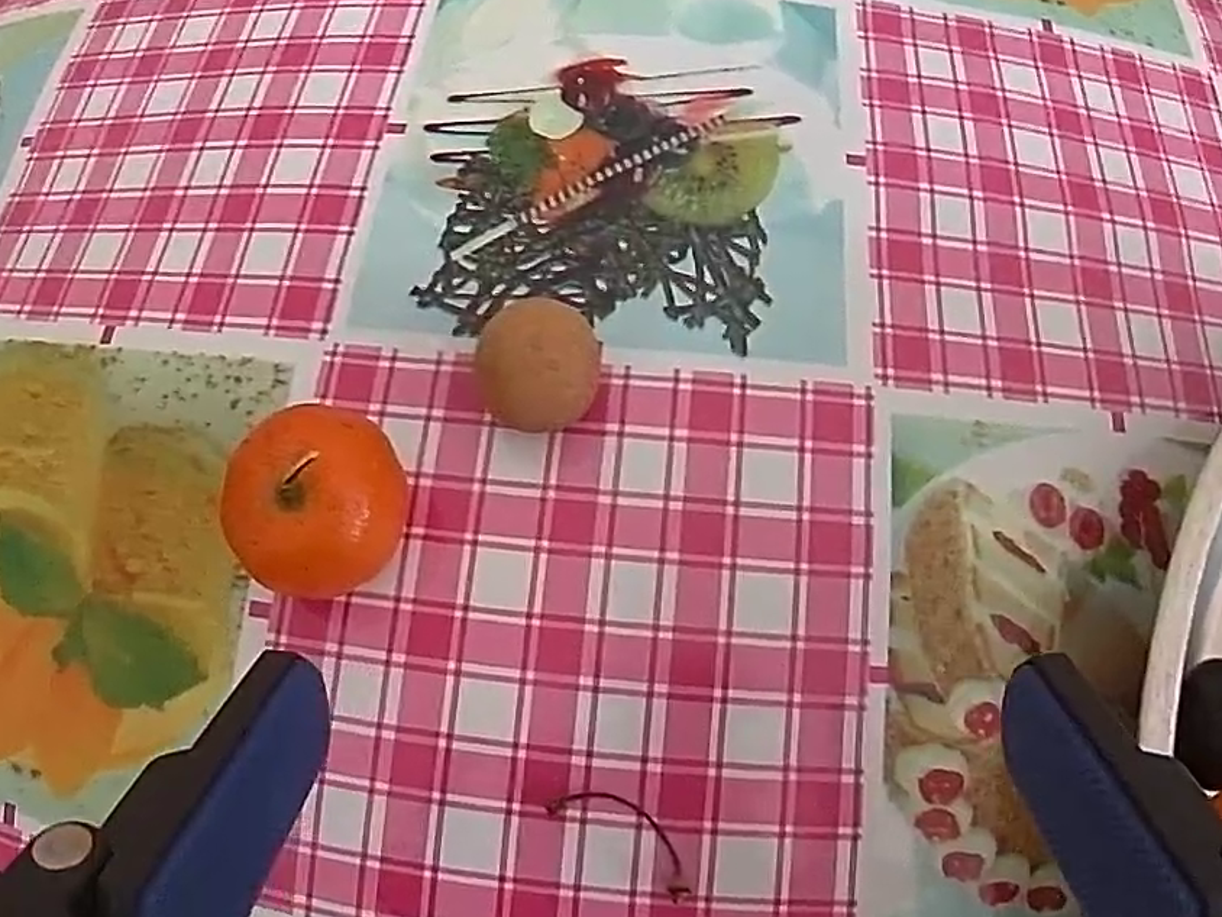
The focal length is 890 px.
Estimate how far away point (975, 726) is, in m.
0.167
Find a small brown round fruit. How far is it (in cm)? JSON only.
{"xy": [537, 365], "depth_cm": 17.1}
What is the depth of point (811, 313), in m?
0.200
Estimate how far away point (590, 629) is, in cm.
17.3
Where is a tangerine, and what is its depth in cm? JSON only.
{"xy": [313, 499], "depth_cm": 15.2}
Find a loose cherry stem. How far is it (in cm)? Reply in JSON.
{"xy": [642, 811], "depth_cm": 15.9}
